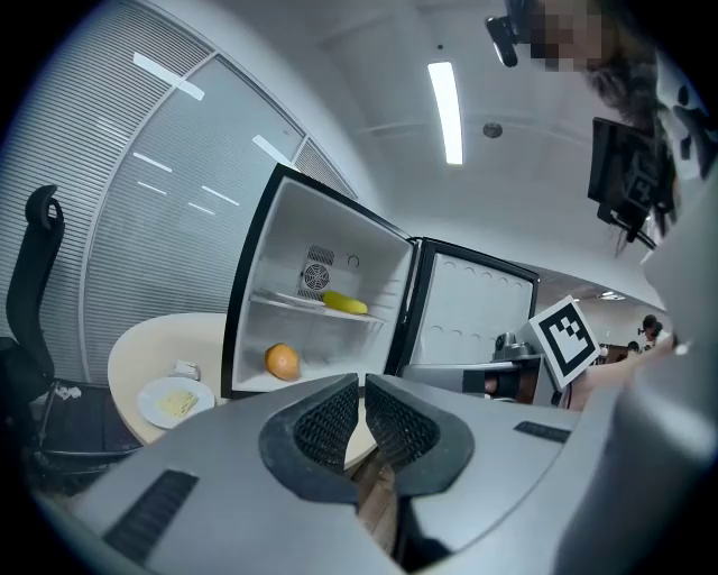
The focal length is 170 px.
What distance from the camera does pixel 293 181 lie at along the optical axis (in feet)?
0.902

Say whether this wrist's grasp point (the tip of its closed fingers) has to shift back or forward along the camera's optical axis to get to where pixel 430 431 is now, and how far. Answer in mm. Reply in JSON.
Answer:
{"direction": "back", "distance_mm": 56}

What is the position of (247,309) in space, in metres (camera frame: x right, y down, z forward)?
(-0.204, 0.037, 0.271)

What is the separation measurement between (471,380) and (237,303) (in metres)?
0.325

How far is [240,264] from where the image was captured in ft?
0.801

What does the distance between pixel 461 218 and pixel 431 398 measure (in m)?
3.122

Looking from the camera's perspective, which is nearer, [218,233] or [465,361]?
[465,361]

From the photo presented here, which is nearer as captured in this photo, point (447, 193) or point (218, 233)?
point (218, 233)

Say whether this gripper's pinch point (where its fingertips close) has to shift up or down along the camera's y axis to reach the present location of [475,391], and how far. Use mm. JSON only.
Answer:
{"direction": "down", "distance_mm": 24}

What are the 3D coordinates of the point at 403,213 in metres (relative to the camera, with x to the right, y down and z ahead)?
(0.779, -1.382, 2.922)

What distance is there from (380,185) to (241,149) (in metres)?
2.216

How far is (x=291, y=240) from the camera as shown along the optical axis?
46.4cm

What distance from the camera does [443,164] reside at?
2255mm

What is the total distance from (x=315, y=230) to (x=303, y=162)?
4.519ft

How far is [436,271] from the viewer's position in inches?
16.79

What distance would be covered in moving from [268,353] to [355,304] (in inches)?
9.90

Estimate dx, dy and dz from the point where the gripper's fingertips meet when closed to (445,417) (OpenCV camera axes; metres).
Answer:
(0.026, -0.002, -0.056)

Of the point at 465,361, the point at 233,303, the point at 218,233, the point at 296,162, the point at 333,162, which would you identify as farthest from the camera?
the point at 333,162

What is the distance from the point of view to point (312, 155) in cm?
137.7

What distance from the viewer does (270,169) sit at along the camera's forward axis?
1082 millimetres

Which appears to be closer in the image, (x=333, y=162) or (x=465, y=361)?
(x=465, y=361)

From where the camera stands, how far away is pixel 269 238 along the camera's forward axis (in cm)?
42.4

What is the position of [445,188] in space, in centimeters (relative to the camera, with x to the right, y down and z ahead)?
(150.5, -179.1, 256.6)

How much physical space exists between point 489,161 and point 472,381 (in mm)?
3293

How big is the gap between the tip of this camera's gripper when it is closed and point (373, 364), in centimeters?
40.4

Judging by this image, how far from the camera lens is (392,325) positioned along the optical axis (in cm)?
45.6

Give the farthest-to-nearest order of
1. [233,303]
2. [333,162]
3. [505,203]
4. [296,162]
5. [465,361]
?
[505,203] > [333,162] > [296,162] > [465,361] > [233,303]
